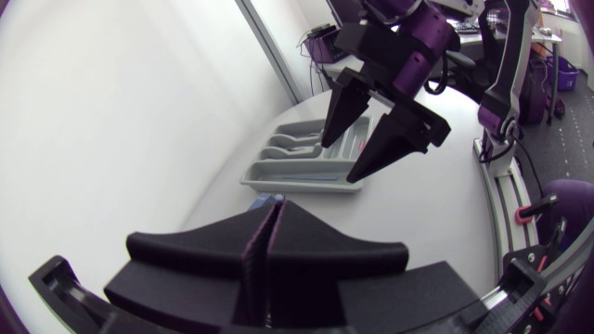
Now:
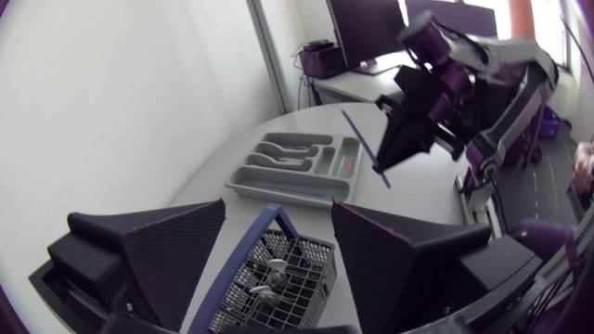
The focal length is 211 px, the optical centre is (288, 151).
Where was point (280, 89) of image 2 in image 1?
[288, 81]
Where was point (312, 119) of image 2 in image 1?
[323, 104]
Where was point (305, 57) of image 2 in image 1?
[310, 44]
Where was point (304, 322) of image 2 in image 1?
hidden
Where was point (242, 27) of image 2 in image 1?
[240, 27]
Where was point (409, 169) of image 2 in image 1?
hidden
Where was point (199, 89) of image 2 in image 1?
[207, 95]
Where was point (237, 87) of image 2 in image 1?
[246, 86]
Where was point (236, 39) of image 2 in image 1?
[236, 40]
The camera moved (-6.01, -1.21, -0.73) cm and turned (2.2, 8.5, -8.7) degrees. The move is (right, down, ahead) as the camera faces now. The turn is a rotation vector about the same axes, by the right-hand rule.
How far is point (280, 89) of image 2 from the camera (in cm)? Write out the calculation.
Same point in image 1: (288, 81)
Lens distortion: small
Without the rotation = (288, 81) rotated by (-2.2, -8.5, 8.7) degrees = (267, 88)
Parallax in x = 267 - 280 = -13 px
Pixels from centre = 267 - 288 = -21 px
Depth = (focal length · move right - pixels from centre · move ahead) / parallax = (211 · (-6.01) - (-21) · (-0.73)) / (-13) = (-1268.11 - 15.33) / (-13) = -1283.44 / (-13) = 98.7 cm
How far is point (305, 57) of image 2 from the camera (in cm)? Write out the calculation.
Same point in image 1: (310, 44)
Lens distortion: too large to triangulate
Depth by eye ≈ 133.9 cm
